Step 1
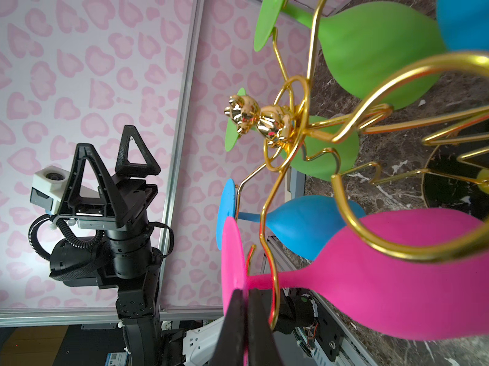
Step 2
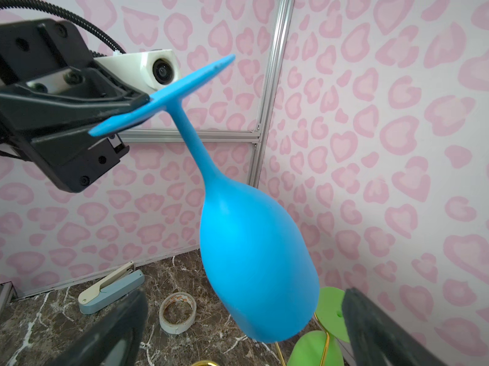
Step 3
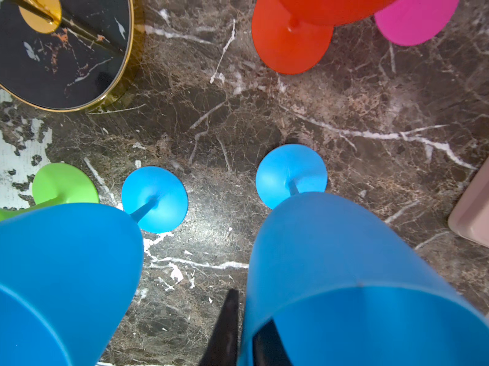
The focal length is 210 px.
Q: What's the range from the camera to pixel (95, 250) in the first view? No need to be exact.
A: Estimated at 29 centimeters.
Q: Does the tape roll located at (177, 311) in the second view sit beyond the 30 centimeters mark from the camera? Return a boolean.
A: True
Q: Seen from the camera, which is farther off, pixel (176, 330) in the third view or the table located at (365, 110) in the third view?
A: Pixel (176, 330) in the third view sits farther back.
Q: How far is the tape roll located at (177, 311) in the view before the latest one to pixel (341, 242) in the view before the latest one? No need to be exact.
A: Roughly 47 centimeters in a straight line.
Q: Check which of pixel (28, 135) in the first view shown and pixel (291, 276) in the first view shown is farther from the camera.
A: Looks like pixel (28, 135) in the first view shown.
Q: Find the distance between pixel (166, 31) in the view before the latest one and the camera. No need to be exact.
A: About 50 centimeters from the camera.
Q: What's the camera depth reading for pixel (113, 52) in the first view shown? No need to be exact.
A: About 58 centimeters.
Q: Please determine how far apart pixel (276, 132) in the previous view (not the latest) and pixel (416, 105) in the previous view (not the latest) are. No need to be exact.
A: They're about 38 centimeters apart.
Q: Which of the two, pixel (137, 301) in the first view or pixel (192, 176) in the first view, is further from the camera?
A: Farther: pixel (192, 176) in the first view
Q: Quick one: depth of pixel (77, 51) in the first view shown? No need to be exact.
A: The camera is 56 centimeters from pixel (77, 51) in the first view shown.
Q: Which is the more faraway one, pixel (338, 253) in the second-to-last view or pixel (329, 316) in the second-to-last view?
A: Probably pixel (338, 253) in the second-to-last view.
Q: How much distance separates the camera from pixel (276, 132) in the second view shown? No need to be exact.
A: Close to 71 centimeters.
